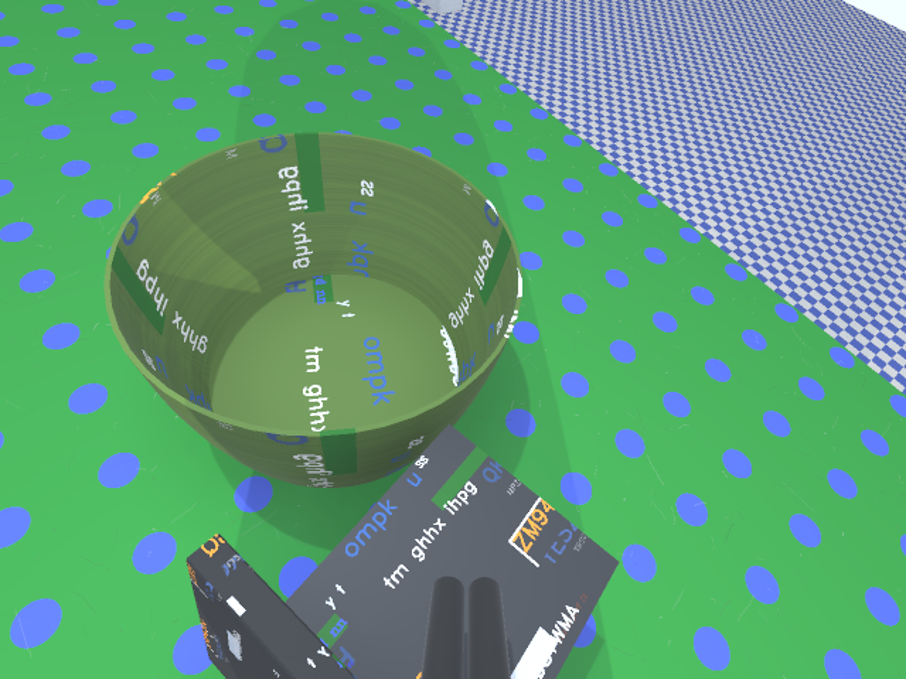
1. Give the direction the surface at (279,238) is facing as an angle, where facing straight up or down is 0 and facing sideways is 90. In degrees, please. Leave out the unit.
80
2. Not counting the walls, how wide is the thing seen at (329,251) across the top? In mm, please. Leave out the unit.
144
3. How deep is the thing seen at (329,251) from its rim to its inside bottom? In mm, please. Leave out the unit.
82
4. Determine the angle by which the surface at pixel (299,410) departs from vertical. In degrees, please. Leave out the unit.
90
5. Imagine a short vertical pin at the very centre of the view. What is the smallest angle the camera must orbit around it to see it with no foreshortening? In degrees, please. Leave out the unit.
55
